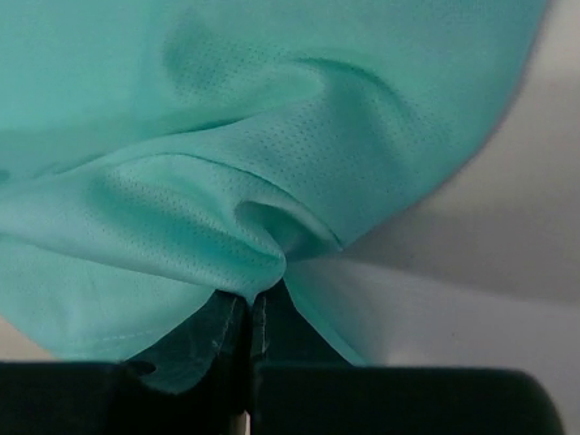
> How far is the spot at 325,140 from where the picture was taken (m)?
about 0.121 metres
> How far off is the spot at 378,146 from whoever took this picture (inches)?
about 4.9 inches
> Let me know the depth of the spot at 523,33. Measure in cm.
about 10.5 centimetres
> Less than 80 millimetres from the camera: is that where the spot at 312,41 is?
no
